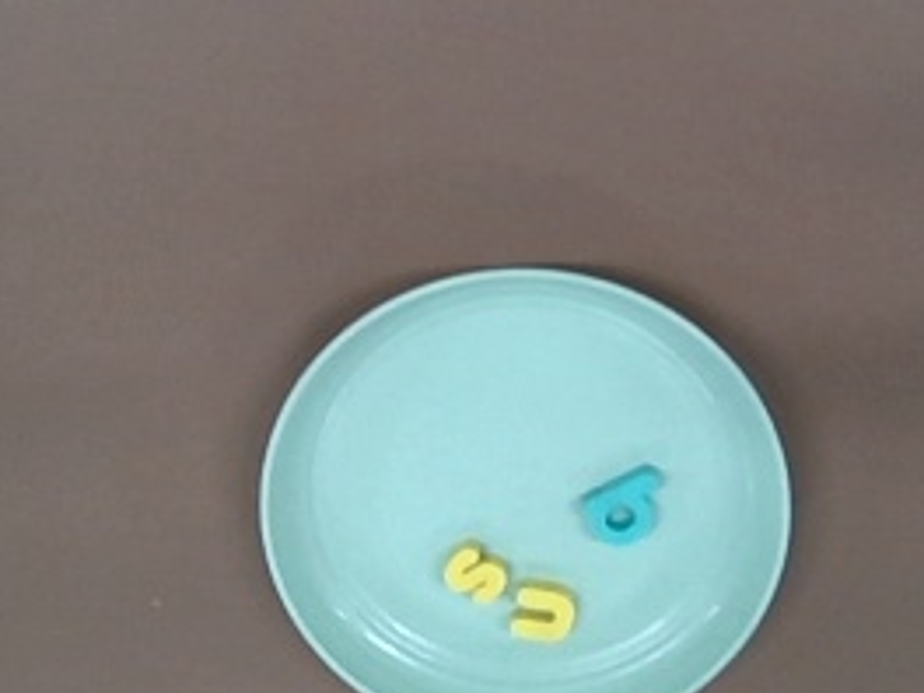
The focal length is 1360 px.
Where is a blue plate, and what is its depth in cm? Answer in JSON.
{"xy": [481, 407], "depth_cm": 51.6}
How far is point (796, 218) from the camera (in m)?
0.49
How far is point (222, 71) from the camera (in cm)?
48.4
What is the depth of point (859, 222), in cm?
49.4
